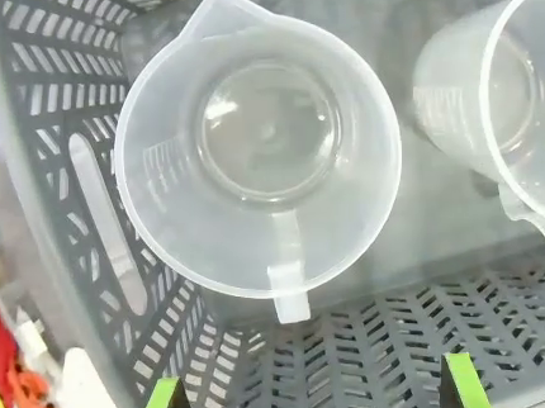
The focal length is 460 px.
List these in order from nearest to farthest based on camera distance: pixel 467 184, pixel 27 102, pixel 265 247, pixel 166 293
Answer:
1. pixel 27 102
2. pixel 265 247
3. pixel 166 293
4. pixel 467 184

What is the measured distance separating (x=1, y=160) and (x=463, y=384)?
1.354 meters

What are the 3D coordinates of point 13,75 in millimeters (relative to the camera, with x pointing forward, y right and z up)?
(142, -92, 48)

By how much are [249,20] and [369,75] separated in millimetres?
42

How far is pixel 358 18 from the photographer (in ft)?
0.791

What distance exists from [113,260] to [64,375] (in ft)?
4.259

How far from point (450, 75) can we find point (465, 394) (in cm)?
12.7

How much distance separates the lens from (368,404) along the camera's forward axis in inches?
7.33

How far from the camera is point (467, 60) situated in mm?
156

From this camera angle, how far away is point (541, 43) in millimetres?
211

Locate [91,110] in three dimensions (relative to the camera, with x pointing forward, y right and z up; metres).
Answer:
(0.199, -0.083, 0.044)

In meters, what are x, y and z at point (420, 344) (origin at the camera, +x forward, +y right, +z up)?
(0.217, 0.075, -0.070)

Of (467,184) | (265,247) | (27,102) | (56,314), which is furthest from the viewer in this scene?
(56,314)

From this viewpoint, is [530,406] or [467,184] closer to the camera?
[530,406]

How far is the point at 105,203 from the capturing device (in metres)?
0.194

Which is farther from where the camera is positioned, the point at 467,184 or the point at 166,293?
the point at 467,184

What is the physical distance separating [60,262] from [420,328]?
0.178 metres

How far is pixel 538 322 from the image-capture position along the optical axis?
200mm

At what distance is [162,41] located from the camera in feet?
0.806

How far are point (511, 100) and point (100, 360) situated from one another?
25.4 centimetres

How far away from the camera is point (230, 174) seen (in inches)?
10.34

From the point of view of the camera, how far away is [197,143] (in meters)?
0.256

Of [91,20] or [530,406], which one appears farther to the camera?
[91,20]
